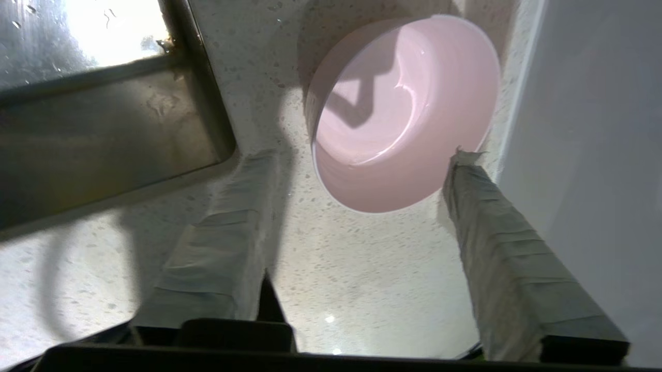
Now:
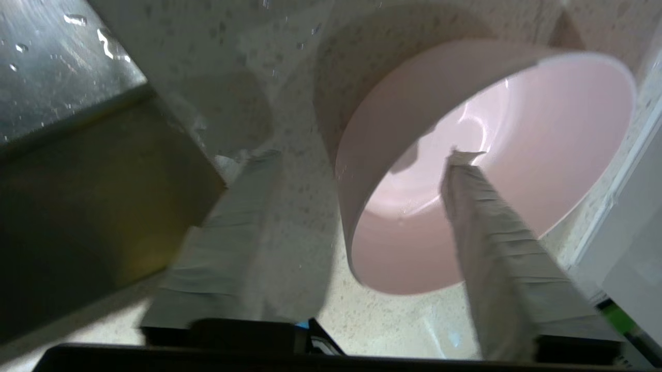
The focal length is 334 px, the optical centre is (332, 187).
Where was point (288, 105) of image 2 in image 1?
[280, 43]
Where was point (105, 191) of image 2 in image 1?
[87, 139]
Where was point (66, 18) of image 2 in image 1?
out of view
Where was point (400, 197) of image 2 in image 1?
[351, 145]
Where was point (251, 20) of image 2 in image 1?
out of view
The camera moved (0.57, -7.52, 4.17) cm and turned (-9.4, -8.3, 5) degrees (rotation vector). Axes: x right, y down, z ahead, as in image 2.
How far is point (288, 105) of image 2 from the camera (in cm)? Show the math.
In image 1: (280, 43)
Lens distortion: small
With the camera's turn undone = (280, 43) rotated by (9.4, 8.3, -5) degrees = (311, -21)
Disparity in y = -21 - 105 = -126 px
Pixels from centre = -21 - 187 = -208 px
Depth = (focal length · move down - pixels from centre · move ahead) / disparity = (334 · (-7.52) - (-208) · 4.17) / (-126) = (-2511.68 - (-867.36)) / (-126) = -1644.32 / (-126) = 13.1 cm
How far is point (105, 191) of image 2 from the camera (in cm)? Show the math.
In image 1: (87, 139)
Lens distortion: small
With the camera's turn undone = (87, 139) rotated by (9.4, 8.3, -5) degrees = (143, 107)
Disparity in y = 107 - 191 = -84 px
Pixels from centre = 107 - 187 = -80 px
Depth = (focal length · move down - pixels from centre · move ahead) / disparity = (334 · (-7.52) - (-80) · 4.17) / (-84) = (-2511.68 - (-333.6)) / (-84) = -2178.08 / (-84) = 25.9 cm
